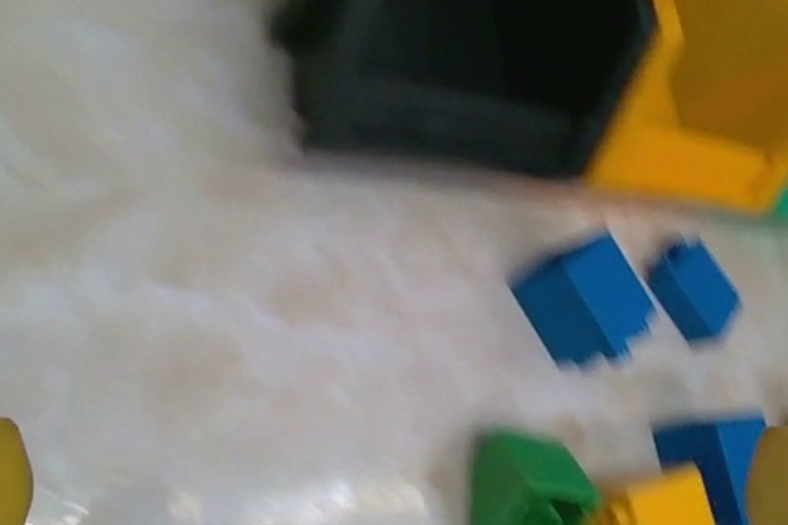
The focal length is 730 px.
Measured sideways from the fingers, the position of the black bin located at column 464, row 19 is 34mm right.
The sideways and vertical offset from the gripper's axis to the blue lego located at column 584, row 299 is 71mm right and 77mm down.
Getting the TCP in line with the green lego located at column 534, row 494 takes 48mm right and 117mm down.
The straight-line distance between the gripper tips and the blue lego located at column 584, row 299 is 183mm.
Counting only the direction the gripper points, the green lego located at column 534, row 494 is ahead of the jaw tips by 99mm.
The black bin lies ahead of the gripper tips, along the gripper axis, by 254mm.
